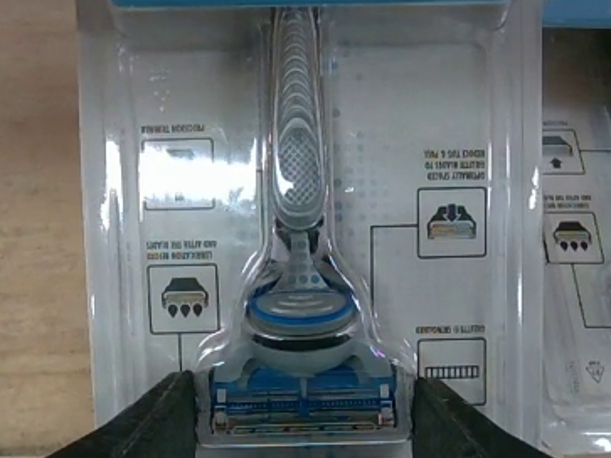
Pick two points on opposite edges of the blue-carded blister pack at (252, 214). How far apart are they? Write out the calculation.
True size ≈ 9.8 cm
Endpoints: (84, 218), (537, 208)
Apparent size = sqrt((537 - 84)^2 + (218 - 208)^2) = 453 px
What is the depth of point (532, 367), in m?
0.153
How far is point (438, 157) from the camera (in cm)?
14.0
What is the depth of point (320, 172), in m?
0.132
